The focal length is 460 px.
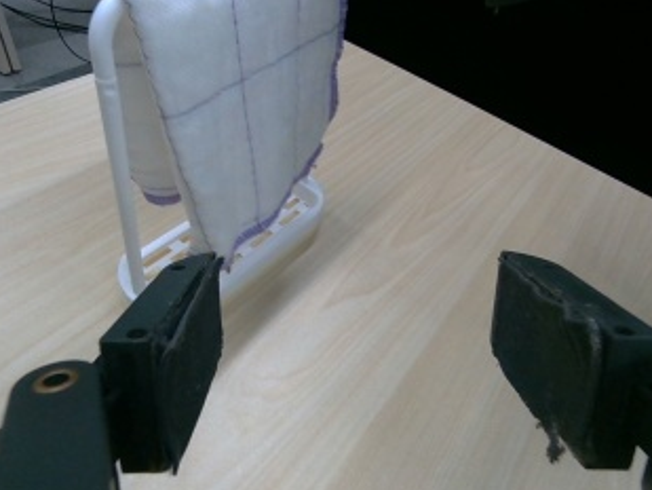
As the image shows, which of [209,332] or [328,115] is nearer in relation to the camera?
[209,332]

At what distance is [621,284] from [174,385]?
0.421 meters

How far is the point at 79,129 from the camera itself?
393 mm

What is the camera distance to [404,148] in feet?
1.518

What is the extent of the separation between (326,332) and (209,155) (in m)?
0.151

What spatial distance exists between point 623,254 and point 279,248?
31.9 centimetres

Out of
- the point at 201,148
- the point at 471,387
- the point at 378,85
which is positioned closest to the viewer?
the point at 201,148

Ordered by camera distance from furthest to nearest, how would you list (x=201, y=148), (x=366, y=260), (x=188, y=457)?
(x=366, y=260), (x=188, y=457), (x=201, y=148)

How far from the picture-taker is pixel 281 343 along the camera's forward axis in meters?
0.291

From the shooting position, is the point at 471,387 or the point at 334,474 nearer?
the point at 334,474

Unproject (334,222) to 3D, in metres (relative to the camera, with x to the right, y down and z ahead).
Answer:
(0.007, -0.018, 0.373)

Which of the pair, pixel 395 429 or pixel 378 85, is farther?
pixel 378 85

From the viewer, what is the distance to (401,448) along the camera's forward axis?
260mm

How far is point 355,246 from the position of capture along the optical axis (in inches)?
14.20

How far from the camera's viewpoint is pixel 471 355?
0.312m

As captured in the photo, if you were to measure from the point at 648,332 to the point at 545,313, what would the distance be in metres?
0.016

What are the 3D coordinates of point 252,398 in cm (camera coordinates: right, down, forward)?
(-4.3, 8.9, 26.4)

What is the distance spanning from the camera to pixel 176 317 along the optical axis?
0.076 metres

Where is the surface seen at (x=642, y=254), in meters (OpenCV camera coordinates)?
(0.293, 0.009, 0.422)

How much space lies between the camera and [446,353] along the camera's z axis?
1.015ft

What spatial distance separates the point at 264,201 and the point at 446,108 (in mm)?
359

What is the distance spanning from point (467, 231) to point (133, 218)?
278 mm

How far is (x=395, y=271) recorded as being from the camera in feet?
1.150
